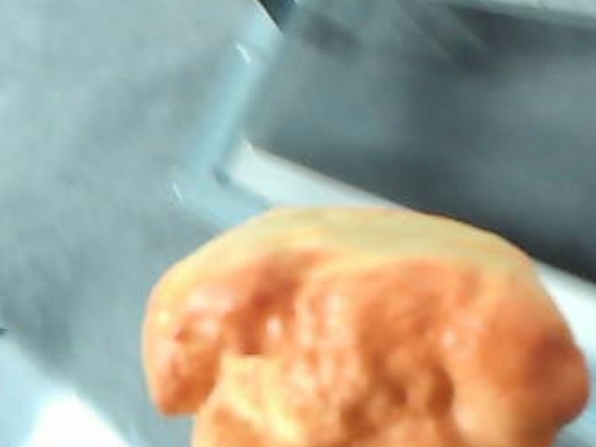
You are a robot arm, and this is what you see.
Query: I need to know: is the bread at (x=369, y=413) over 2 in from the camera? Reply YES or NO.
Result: YES
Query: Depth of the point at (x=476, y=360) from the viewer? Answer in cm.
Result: Depth: 8.0 cm.
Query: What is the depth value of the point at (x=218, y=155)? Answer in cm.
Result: 47.1 cm or so.
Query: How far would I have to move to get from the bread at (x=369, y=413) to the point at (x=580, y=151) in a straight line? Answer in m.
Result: Approximately 0.267 m.
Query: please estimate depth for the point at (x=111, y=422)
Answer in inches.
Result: Close to 18.0 in.
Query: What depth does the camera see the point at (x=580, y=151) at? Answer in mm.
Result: 321 mm.
